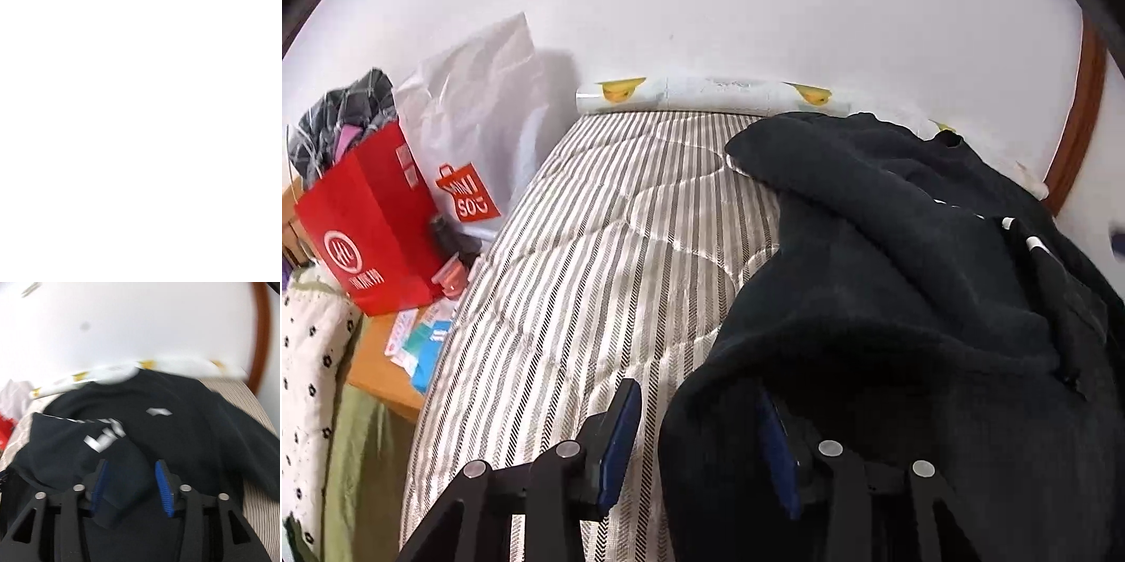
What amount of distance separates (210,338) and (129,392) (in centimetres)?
33.4

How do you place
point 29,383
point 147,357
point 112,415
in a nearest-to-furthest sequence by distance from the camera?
point 112,415, point 147,357, point 29,383

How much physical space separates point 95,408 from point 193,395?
0.800 ft

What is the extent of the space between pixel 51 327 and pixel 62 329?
0.052 metres

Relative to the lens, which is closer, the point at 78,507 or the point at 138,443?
the point at 78,507

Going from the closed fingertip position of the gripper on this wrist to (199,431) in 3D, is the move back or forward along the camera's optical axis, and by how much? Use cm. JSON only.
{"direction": "forward", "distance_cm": 11.2}

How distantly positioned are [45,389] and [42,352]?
164mm

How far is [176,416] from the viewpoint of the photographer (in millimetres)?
271

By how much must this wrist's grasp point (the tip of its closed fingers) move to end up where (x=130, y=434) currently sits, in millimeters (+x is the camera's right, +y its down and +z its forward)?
(-10, -19, 125)

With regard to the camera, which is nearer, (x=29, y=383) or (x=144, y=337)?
(x=144, y=337)

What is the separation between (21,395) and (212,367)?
0.836 m

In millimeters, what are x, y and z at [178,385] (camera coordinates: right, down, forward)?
(102, -95, 332)

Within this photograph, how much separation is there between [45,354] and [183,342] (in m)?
0.521

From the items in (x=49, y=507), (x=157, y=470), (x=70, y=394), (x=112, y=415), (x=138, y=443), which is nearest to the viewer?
(x=49, y=507)

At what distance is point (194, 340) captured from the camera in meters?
0.350

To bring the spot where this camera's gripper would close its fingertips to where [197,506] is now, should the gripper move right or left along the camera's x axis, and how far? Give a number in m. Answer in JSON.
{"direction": "right", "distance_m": 0.041}

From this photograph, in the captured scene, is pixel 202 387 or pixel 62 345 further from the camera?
pixel 62 345

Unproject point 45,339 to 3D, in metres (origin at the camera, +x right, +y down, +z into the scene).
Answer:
(-0.350, -0.321, 0.337)

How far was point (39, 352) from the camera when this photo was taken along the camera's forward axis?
1.215 feet

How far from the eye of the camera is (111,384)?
388mm

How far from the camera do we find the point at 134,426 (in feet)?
0.862

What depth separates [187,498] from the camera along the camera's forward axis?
0.217ft

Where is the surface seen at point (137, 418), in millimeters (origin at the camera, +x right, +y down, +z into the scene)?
(-5, -7, 278)

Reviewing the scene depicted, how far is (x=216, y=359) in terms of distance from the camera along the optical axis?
0.384m

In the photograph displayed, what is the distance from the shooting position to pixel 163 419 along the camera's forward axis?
0.884 feet

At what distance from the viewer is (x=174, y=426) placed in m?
0.255

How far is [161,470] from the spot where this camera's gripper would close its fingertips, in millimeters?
37
